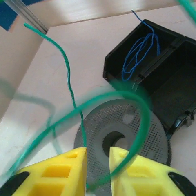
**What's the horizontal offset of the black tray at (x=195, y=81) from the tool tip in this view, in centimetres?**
Roughly 21.8 cm right for the black tray at (x=195, y=81).

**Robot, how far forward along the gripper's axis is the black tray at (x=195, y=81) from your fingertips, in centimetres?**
It's 26.9 cm.

